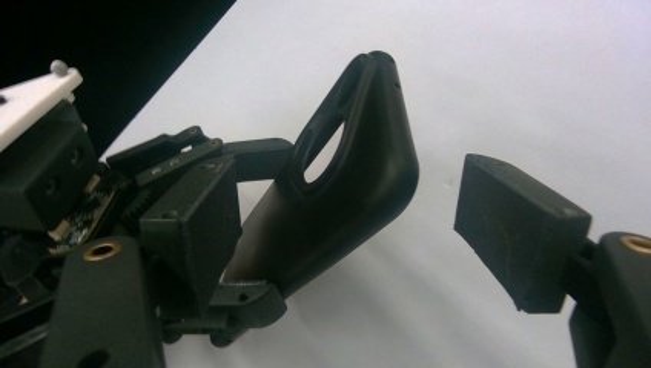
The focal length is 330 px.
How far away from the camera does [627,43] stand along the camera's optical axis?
204 mm

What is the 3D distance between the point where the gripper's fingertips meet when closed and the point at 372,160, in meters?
0.029

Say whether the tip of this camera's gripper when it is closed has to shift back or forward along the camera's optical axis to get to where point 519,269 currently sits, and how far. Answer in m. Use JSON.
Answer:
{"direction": "back", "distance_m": 0.034}

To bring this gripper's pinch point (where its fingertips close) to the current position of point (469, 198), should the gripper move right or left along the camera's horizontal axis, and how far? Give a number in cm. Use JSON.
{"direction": "right", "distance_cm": 3.4}

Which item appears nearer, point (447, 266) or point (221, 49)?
point (447, 266)

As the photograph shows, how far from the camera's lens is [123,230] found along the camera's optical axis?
163 mm

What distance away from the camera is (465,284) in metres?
0.188

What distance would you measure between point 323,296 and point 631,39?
0.252 meters

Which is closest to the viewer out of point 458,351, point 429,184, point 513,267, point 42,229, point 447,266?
point 513,267

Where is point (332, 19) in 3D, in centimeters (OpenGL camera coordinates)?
(0.8, 17.2, -34.8)

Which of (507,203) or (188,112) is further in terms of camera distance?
(188,112)

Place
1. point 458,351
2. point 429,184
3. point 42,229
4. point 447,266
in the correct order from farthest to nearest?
point 429,184, point 447,266, point 458,351, point 42,229

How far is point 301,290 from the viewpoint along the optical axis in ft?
0.764

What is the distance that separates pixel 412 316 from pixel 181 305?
0.153 m

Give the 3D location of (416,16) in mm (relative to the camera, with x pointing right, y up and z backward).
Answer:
(82, 149, -295)

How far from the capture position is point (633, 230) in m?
0.165

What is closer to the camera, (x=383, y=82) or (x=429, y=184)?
(x=383, y=82)

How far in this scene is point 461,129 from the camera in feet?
0.754

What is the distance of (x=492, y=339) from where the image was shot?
6.75 inches

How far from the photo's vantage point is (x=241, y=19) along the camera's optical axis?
0.433 m

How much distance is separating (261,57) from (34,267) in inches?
11.89

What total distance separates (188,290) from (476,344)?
16.1cm

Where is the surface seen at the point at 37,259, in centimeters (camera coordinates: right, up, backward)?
(-12.0, -3.2, -13.8)

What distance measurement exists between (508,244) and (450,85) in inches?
7.71

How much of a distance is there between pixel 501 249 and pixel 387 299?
131 mm

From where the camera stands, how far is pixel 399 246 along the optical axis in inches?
8.45

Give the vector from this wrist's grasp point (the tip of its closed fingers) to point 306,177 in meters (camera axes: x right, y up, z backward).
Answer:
(-0.024, 0.012, -0.153)
